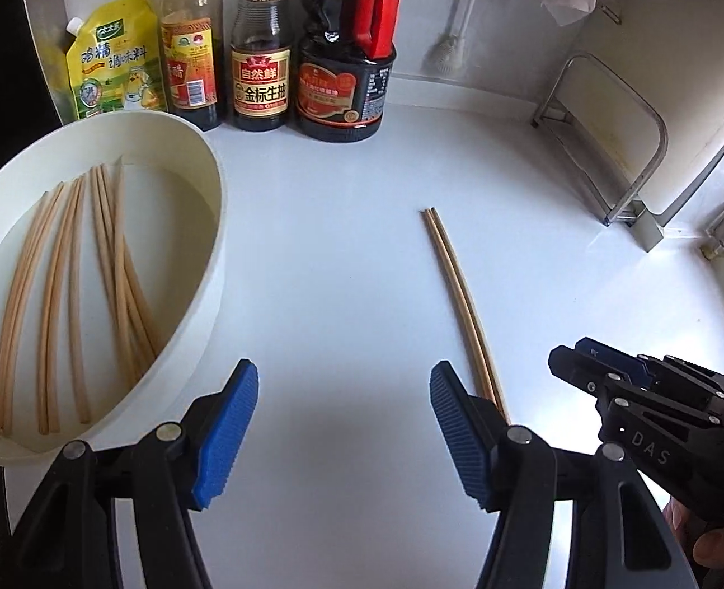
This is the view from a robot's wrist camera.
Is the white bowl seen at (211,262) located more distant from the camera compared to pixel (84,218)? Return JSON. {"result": false}
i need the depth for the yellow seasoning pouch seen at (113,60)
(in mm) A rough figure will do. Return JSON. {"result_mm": 240}
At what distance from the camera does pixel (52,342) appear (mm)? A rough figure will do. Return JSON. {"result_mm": 163}
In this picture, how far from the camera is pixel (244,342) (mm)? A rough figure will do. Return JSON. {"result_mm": 222}
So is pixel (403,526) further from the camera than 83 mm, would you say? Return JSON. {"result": true}
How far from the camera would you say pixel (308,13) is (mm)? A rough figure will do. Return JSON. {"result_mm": 237}
